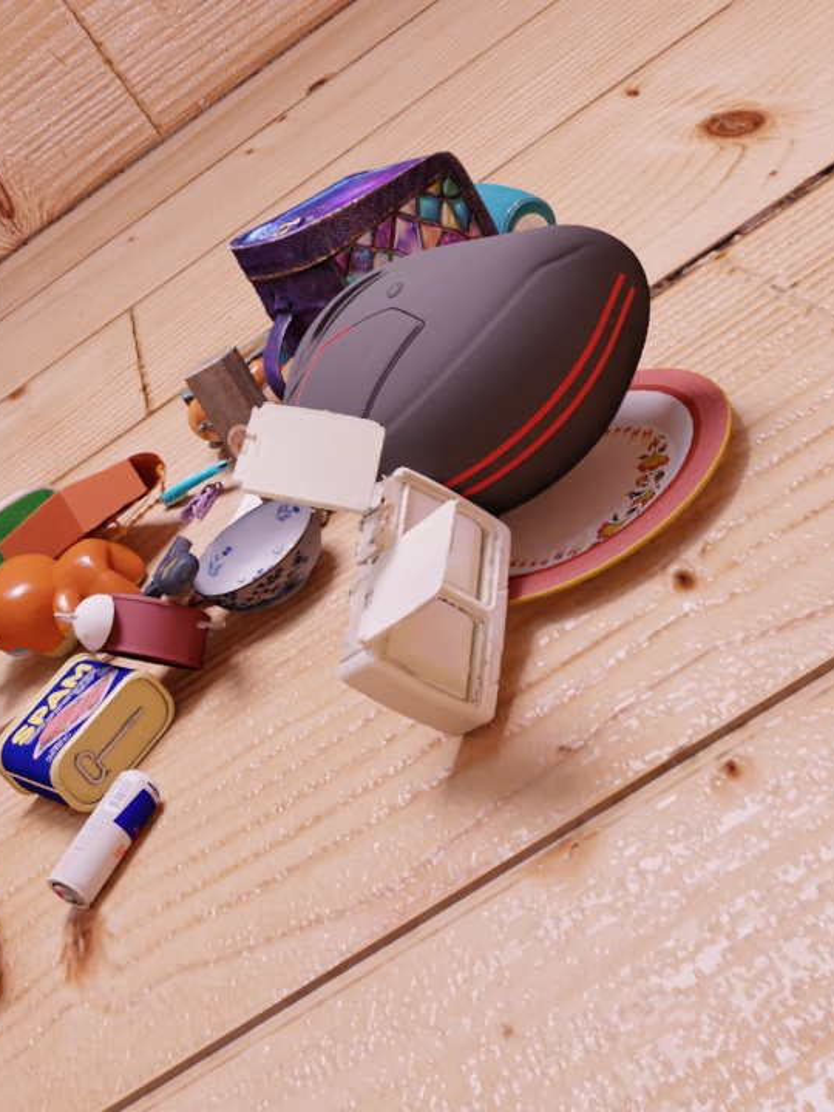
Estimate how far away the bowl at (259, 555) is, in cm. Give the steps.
Edges: (198, 557), (319, 557)
Real size ~ 9.3 cm
Size in the image = 319 - 198 = 121 px
Focal length ~ 1420 px
Depth = focal length * real size / size in the image = 1420 * 9.3 / 121 = 109.1 cm
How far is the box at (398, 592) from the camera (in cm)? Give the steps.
Edges: (289, 405), (462, 734)
Real size ~ 20.5 cm
Size in the image = sqrt((462 - 289)**2 + (734 - 405)**2) = 372 px
Depth = focal length * real size / size in the image = 1420 * 20.5 / 372 = 78.3 cm
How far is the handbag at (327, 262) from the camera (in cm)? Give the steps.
Edges: (264, 366), (483, 200)
Real size ~ 22.4 cm
Size in the image = sqrt((483 - 264)**2 + (366 - 200)**2) = 275 px
Depth = focal length * real size / size in the image = 1420 * 22.4 / 275 = 115.7 cm
